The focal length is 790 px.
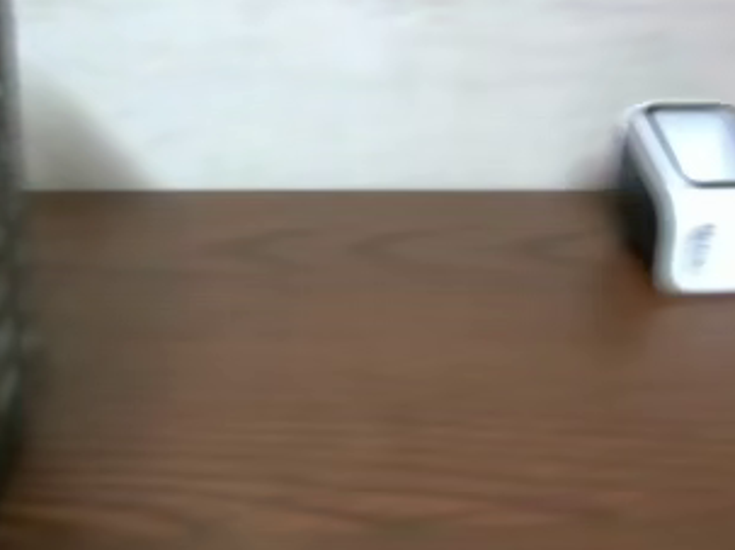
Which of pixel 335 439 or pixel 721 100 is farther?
pixel 721 100

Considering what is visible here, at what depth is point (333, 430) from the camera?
1.235ft

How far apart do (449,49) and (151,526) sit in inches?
15.79

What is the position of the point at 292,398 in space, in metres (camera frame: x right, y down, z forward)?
(-0.038, 0.063, 0.396)

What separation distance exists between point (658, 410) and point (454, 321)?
0.124 metres

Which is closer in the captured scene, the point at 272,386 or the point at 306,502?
the point at 306,502

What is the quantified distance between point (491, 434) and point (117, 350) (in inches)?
8.13

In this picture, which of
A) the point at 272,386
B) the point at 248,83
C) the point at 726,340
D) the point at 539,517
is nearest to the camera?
the point at 539,517

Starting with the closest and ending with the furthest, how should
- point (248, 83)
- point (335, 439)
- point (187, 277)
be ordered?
1. point (335, 439)
2. point (187, 277)
3. point (248, 83)

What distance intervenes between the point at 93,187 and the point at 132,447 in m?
0.307

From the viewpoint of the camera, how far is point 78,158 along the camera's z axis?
0.598m

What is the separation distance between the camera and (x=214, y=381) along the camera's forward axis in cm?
40.7

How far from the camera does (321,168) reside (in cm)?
61.5

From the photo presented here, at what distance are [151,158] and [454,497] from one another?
38.0 cm

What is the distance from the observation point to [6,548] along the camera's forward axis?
1.002ft

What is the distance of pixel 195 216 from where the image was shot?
0.580 meters

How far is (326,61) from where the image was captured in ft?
1.890

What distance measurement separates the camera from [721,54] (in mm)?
595

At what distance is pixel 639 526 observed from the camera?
0.328m

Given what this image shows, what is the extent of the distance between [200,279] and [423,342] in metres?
0.152

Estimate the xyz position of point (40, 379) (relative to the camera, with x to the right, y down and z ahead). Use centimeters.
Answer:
(-17.2, 5.5, 40.4)

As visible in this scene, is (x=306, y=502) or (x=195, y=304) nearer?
(x=306, y=502)

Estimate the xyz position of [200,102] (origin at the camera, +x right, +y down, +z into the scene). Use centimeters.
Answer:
(-12.4, -12.7, 58.4)
